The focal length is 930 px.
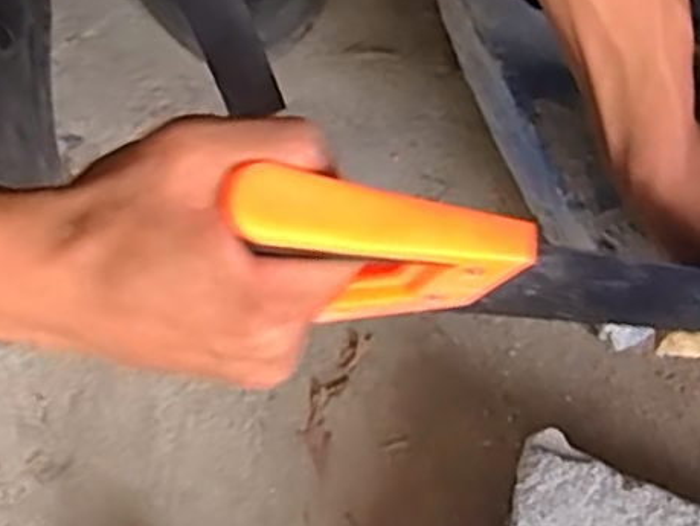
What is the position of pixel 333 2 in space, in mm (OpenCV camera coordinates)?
(-9, -173, 623)

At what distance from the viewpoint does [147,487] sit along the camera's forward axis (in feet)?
1.730

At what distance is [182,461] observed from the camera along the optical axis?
1.739ft

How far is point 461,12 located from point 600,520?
29.3 cm

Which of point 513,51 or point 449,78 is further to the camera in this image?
point 449,78

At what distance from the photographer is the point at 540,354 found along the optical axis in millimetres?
514

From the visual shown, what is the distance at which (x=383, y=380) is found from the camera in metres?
0.524

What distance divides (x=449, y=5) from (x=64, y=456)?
33.8 cm

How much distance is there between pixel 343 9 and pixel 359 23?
0.55 inches

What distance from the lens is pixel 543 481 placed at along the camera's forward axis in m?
0.422

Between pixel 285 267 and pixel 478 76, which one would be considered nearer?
pixel 285 267

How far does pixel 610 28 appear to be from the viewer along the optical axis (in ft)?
1.090

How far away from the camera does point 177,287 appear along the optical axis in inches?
11.09

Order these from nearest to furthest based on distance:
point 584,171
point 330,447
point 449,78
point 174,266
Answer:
point 174,266 < point 584,171 < point 330,447 < point 449,78

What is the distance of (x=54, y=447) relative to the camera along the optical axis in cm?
54.6

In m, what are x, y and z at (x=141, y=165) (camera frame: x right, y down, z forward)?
(-0.059, -0.029, 0.282)

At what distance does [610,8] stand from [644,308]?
11.8cm

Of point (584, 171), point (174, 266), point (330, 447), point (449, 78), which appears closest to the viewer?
point (174, 266)

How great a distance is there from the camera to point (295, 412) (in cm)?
52.8

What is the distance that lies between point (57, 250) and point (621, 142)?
0.216 m

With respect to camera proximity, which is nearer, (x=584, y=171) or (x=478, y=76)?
(x=584, y=171)

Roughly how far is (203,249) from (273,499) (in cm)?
26.8

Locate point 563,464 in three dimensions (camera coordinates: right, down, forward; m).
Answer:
(0.099, 0.093, 0.424)
